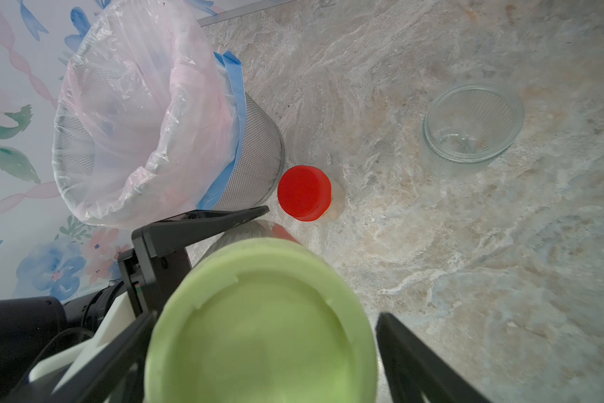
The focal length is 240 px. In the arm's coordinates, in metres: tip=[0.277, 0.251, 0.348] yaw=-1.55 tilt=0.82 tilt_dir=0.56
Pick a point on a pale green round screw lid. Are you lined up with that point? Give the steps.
Pale green round screw lid: at (262, 331)
Spot straight below the gripper: (271, 325)
Gap right in the picture ≈ 0.004 m
Gap up in the picture ≈ 0.002 m
Picture right, in the arm's axes = (cos(yaw), sin(yaw)) = (cos(-1.55), sin(-1.55)) = (0.021, -1.000)
Picture up, in the arm's axes = (-sin(yaw), cos(yaw)) = (1.000, 0.021)
Move = gap right · picture right + gap up · picture up = 0.004 · (0.021, -1.000) + 0.002 · (1.000, 0.021) = (0.002, -0.004) m
Goal = tip + move = (0.277, 0.251) + (0.002, -0.004) = (0.279, 0.247) m
Distance to move = √(0.002² + (-0.004)²) = 0.004 m
Lined up (within 0.02 m)? 0.004 < 0.02, so yes
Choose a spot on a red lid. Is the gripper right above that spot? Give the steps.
Red lid: at (305, 184)
Spot straight below the gripper: (271, 325)
Gap right in the picture ≈ -0.060 m (measured parallel to the ground, though from here the point appears right of the landing spot)
Gap up in the picture ≈ 0.102 m
Picture right, in the arm's axes = (cos(yaw), sin(yaw)) = (cos(-1.55), sin(-1.55)) = (0.021, -1.000)
Picture up, in the arm's axes = (-sin(yaw), cos(yaw)) = (1.000, 0.021)
Move = gap right · picture right + gap up · picture up = -0.060 · (0.021, -1.000) + 0.102 · (1.000, 0.021) = (0.101, 0.062) m
Goal = tip + move = (0.277, 0.251) + (0.101, 0.062) = (0.378, 0.313) m
Distance to move = √(0.101² + 0.062²) = 0.119 m
Lined up (within 0.02 m)? 0.119 ≥ 0.02, so no
